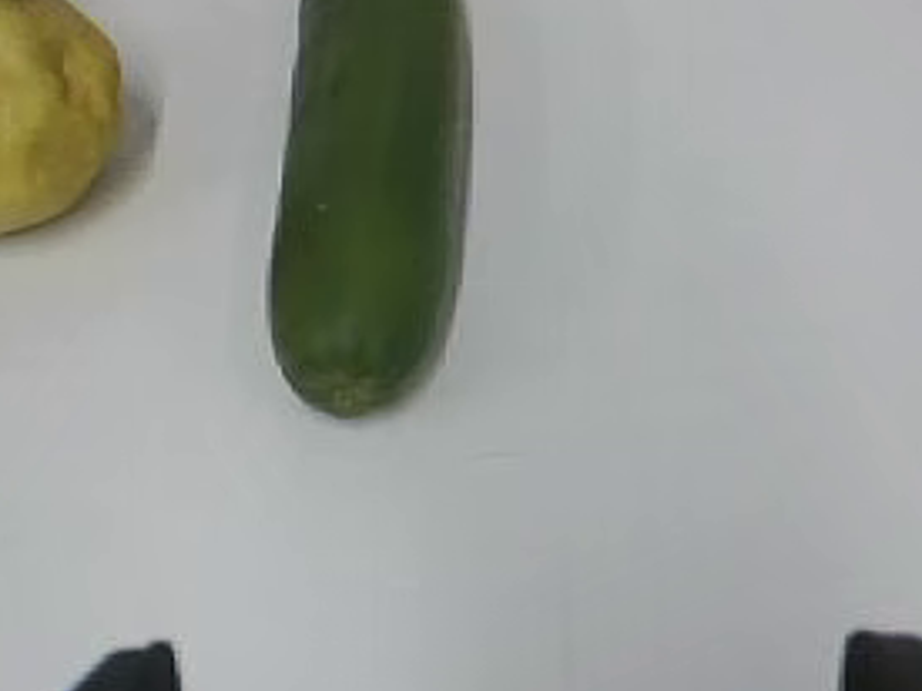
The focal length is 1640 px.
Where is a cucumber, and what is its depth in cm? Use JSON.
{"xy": [373, 172], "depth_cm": 38.8}
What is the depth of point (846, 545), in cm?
38.3
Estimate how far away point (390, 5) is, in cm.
42.1
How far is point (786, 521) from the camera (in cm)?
38.6
